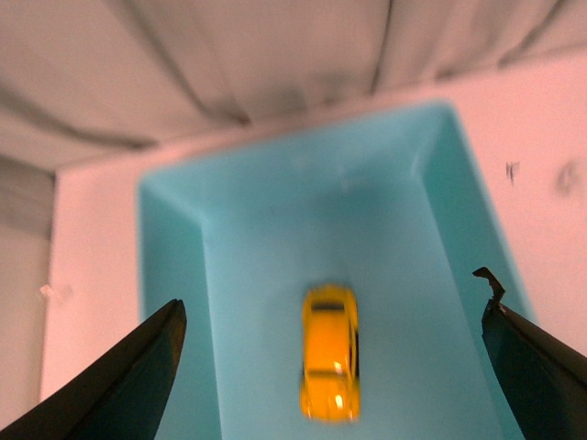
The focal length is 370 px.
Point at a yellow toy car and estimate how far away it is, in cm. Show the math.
Location: (328, 390)
Opposite edges: (304, 352), (357, 352)
Span in pixels = 357 - 304 = 53 px
Physical span ≈ 4.1 cm
Depth = focal length * physical span / span in pixels = 370 * 4.1 / 53 = 28.6 cm
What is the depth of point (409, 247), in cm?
33.5
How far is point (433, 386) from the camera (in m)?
0.291
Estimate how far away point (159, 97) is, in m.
0.314
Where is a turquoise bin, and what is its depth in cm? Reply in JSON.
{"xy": [371, 203], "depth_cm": 35.5}
